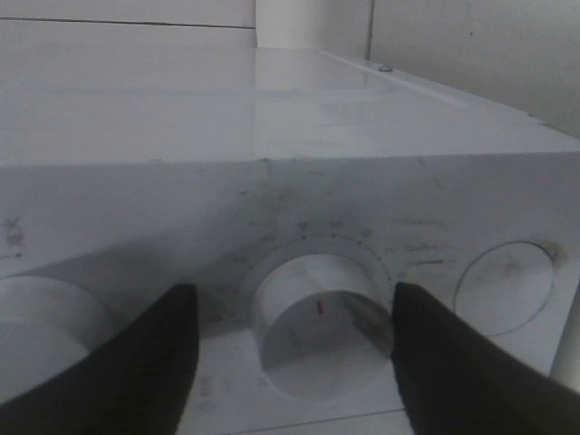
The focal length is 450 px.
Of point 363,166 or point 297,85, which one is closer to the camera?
point 363,166

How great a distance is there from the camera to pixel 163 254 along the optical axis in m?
0.117

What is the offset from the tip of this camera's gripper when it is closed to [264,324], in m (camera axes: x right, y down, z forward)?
(-0.007, 0.001, -0.005)

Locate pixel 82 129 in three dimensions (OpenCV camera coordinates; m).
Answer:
(-0.058, -0.020, 0.129)

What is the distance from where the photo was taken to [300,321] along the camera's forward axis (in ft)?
0.374

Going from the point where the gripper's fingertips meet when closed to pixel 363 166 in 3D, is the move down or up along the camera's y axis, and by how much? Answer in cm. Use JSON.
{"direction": "up", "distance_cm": 4.0}

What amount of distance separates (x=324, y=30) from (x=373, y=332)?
16.27 inches

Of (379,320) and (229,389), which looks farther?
(229,389)

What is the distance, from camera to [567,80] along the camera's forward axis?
6.81 inches

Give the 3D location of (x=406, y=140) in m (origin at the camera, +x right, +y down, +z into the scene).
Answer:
(0.035, -0.018, 0.134)

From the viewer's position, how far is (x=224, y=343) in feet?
0.431

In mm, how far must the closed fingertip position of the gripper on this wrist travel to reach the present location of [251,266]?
17

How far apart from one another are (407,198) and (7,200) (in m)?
0.100

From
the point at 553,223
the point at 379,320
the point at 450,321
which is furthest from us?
the point at 553,223

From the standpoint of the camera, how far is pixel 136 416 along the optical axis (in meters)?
0.080

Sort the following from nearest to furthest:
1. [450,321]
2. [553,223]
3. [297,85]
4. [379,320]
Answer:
[450,321] < [379,320] < [553,223] < [297,85]

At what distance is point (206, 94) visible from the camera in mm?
182

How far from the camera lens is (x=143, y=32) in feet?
2.753

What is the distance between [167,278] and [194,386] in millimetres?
38

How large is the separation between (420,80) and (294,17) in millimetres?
377

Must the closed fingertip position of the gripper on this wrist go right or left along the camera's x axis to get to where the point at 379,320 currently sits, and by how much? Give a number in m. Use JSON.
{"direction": "right", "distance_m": 0.023}

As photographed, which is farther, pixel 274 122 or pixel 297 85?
pixel 297 85

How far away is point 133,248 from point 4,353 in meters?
0.035

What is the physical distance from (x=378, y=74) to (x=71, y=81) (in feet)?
0.530

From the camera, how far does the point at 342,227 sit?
0.125 meters

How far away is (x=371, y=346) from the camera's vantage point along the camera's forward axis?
121 mm

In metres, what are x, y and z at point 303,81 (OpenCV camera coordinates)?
(0.007, -0.058, 0.222)
